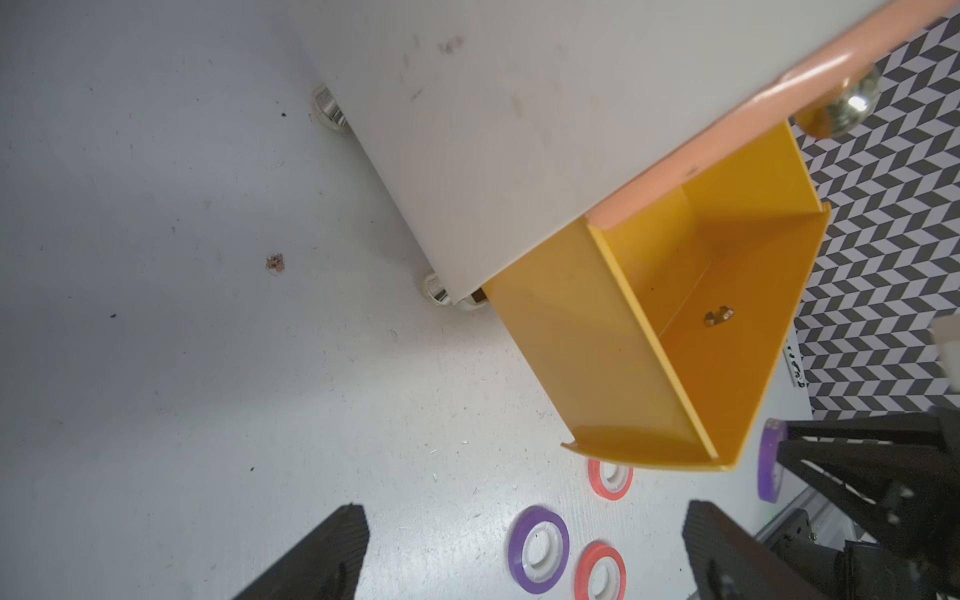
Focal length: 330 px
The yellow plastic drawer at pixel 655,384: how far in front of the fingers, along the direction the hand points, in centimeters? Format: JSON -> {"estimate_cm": 2.8}
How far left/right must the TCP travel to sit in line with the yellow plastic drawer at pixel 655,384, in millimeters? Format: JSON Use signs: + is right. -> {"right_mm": 49}
